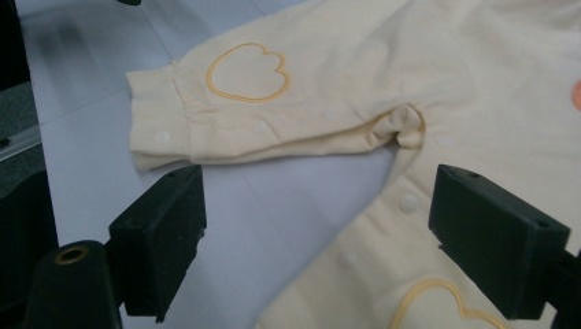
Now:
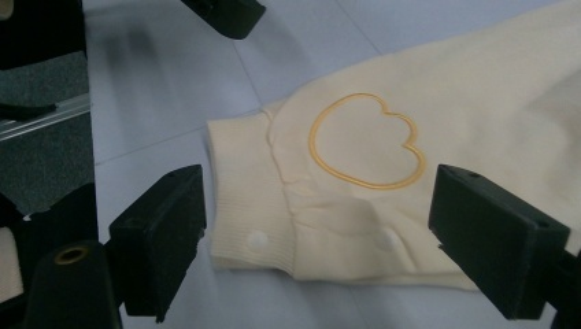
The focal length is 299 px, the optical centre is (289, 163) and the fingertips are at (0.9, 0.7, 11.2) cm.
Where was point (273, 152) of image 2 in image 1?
[177, 86]
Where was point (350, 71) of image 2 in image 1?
[238, 30]
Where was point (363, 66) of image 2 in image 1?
[249, 25]
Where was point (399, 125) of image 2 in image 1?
[273, 59]
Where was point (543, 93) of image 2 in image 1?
[378, 27]
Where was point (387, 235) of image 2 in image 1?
[259, 125]
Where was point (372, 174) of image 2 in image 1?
[252, 92]
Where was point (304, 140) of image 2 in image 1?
[203, 78]
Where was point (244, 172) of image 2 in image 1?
[154, 100]
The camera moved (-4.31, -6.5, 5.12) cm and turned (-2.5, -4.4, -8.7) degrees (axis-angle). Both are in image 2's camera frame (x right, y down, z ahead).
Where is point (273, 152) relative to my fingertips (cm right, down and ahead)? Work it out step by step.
Same point in image 1: (177, 86)
Lens distortion: small
With the camera's turn undone = (177, 86) rotated by (2.5, 4.4, 8.7) degrees = (215, 60)
Parallax in y = 60 − 152 = -92 px
Pixels from centre = 60 − 163 = -103 px
Depth = (focal length × move down − pixels from centre × move ahead) / parallax = (299 × (-6.5) − (-103) × 5.12) / (-92) = (-1943.5 − (-527.36)) / (-92) = -1416.14 / (-92) = 15.4 cm
Right of the camera = (x − centre x) × depth / focal length = (273 − 289) × 15.4 / 299 = -0.8 cm
Down from the camera = (y − centre y) × depth / focal length = (152 − 163) × 15.4 / 299 = -0.6 cm
Offset = (right, down, depth) − fingertips = (-0.8, -0.6, 15.4) − (0.9, 0.7, 11.2) = (-1.7, -1.3, 4.2) cm
Between the fingers? no
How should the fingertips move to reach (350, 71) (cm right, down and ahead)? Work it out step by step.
Same point in image 1: (238, 30)
Lens distortion: small
With the camera's turn undone = (238, 30) rotated by (2.5, 4.4, 8.7) degrees = (282, 11)
Parallax in x = 282 − 350 = -68 px
Pixels from centre = 282 − 289 = -7 px
Depth = (focal length × move right − pixels from centre × move ahead) / parallax = (299 × (-4.31) − (-7) × 5.12) / (-68) = (-1288.69 − (-35.84)) / (-68) = -1252.85 / (-68) = 18.4 cm
Right of the camera = (x − centre x) × depth / focal length = (350 − 289) × 18.4 / 299 = 3.8 cm
Down from the camera = (y − centre y) × depth / focal length = (71 − 163) × 18.4 / 299 = -5.7 cm
Offset = (right, down, depth) − fingertips = (3.8, -5.7, 18.4) − (0.9, 0.7, 11.2) = (2.9, -6.4, 7.2) cm
Between the fingers? no
